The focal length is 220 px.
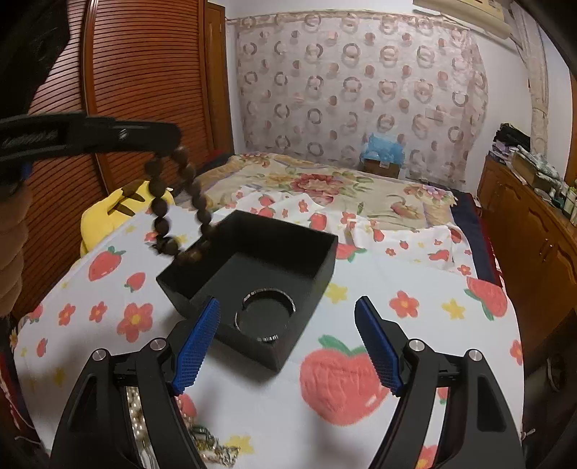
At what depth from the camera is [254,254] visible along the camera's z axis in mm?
274

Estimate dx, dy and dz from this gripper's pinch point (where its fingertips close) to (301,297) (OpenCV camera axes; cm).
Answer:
(1.4, 1.9, 9.5)

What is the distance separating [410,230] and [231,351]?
736 mm

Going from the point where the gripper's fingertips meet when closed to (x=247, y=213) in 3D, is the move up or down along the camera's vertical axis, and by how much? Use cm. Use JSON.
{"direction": "up", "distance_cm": 7.0}

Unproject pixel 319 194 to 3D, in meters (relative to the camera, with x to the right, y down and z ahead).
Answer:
(0.151, -0.227, 1.022)

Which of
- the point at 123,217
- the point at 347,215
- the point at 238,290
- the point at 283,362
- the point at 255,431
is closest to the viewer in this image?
the point at 255,431

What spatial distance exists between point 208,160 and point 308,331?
1274 millimetres

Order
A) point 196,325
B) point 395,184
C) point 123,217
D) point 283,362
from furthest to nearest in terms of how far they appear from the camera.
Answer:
point 395,184 > point 123,217 > point 283,362 > point 196,325

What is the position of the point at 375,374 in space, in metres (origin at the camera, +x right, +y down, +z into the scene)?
(0.075, 0.111, 0.155)

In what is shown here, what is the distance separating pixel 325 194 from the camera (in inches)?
40.16

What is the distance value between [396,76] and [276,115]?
46.22 inches

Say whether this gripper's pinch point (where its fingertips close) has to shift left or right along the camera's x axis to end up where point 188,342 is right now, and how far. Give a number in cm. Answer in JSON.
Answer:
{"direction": "left", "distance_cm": 4.0}

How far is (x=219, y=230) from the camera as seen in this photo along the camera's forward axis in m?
0.240

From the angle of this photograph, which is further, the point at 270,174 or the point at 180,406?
the point at 270,174

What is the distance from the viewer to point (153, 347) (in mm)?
67

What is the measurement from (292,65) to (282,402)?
2.187 metres

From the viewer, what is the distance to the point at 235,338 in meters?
0.152

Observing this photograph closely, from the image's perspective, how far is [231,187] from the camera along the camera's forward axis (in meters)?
1.017

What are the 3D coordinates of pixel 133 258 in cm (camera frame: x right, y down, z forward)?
(-23.8, 2.4, 28.5)

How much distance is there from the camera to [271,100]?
5.861ft

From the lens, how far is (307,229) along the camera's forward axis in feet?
0.726

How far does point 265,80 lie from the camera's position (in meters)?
1.669

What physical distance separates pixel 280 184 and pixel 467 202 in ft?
3.497

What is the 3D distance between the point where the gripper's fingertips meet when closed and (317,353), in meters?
0.080

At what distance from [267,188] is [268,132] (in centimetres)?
124.1

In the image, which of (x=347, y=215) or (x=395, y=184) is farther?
(x=395, y=184)

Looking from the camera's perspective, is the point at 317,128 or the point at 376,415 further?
the point at 317,128
